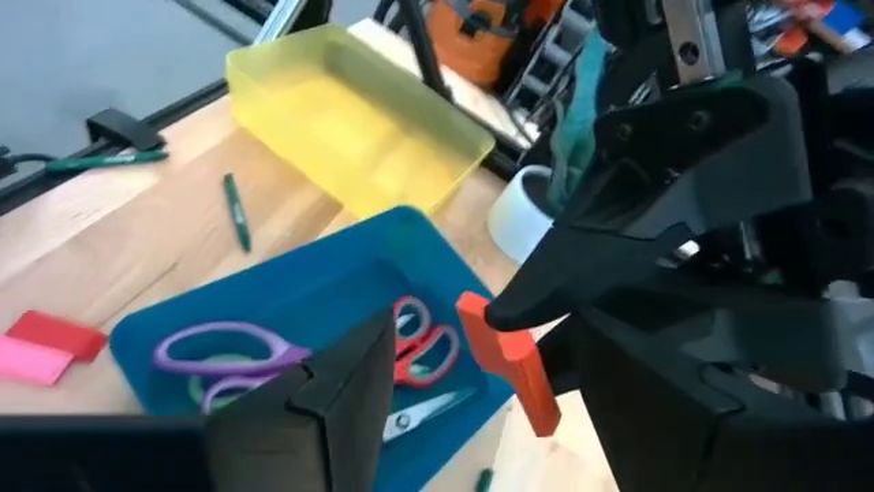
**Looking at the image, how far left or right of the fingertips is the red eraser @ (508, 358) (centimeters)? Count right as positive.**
0.5

